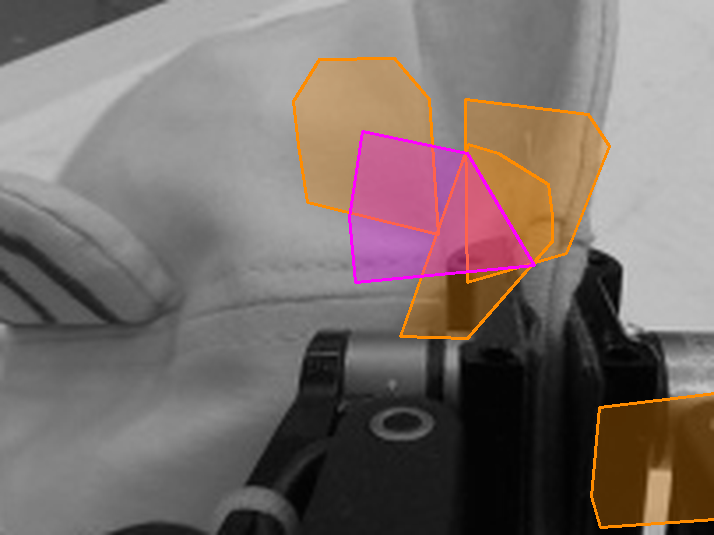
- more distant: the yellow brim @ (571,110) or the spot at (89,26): the spot at (89,26)
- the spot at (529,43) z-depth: 5 inches
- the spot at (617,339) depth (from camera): 3 inches
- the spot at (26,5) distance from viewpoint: 63 inches
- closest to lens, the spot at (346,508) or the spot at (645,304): the spot at (346,508)
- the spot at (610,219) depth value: 14 inches
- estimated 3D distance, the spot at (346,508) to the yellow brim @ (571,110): 3 inches
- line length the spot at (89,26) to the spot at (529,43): 62 inches
